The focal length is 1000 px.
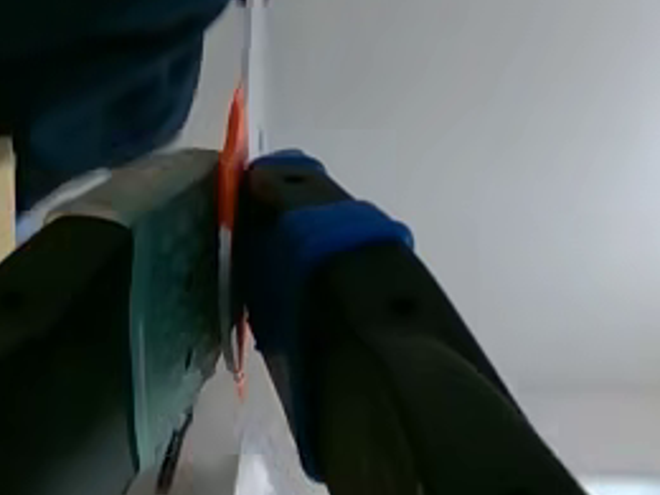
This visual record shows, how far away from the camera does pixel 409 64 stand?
55.50 inches

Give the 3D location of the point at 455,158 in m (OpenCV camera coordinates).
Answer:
(0.204, -0.146, 1.610)

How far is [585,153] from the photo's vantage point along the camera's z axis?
1.565 m

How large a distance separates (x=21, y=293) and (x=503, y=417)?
4.3 cm

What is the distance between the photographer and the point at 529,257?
187.7 cm

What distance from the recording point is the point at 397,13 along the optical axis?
131.6 centimetres

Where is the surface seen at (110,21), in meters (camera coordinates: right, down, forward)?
(-0.125, -0.129, 0.556)

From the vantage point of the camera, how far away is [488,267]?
1.921 metres

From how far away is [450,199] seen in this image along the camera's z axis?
1.717m

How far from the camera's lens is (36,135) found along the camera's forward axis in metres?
0.616

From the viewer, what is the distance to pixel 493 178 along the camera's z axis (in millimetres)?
1655

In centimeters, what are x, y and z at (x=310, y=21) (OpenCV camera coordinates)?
(-2.6, -30.9, 133.9)

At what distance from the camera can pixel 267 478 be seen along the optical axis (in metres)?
2.383
